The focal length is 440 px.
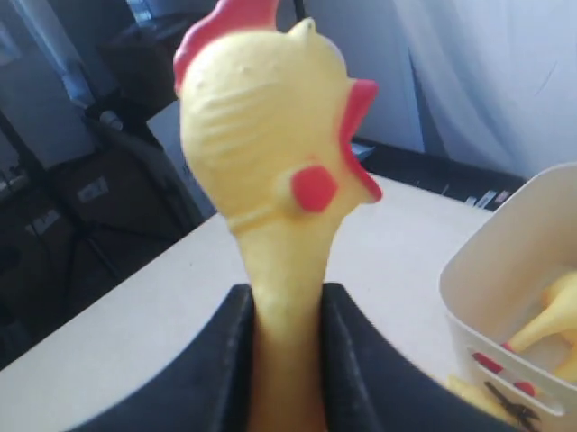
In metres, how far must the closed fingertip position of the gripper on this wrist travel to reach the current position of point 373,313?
0.496

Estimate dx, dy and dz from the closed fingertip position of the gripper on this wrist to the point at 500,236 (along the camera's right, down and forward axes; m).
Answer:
(0.217, 0.008, 0.335)

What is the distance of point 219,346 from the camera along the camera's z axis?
3.32 inches

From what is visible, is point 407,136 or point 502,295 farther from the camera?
point 407,136

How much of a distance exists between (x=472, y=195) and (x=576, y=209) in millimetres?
526

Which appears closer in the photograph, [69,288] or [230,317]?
[230,317]

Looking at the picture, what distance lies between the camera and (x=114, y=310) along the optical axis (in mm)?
774

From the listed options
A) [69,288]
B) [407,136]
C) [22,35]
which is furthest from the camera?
[22,35]

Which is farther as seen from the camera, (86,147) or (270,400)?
(86,147)

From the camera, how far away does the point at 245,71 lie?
113 millimetres

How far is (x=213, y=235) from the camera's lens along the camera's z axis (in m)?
0.862

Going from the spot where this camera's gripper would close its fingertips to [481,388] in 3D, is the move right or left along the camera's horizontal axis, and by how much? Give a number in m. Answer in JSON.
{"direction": "right", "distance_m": 0.173}

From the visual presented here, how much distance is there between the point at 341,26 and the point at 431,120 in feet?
1.036

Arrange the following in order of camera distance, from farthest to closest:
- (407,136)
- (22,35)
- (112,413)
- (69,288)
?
(22,35), (69,288), (407,136), (112,413)

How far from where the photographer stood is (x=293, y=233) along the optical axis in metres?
0.108

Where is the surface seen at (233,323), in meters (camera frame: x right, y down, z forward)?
(-0.011, 0.026, 0.093)

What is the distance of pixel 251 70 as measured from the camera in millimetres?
113

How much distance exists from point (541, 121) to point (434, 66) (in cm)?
24.4

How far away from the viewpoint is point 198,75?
0.385ft

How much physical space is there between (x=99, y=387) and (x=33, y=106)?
1.484 meters

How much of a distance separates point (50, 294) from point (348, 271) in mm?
1391

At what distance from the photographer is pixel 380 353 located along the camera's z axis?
0.081 m

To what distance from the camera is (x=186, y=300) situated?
28.81 inches

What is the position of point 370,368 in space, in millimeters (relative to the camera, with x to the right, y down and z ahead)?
(14, 29, 76)

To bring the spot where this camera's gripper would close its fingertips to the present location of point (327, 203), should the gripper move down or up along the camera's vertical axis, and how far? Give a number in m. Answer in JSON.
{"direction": "up", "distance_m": 0.030}

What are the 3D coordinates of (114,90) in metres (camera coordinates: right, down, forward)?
(-0.818, -0.507, 2.117)

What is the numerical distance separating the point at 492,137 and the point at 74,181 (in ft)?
4.751
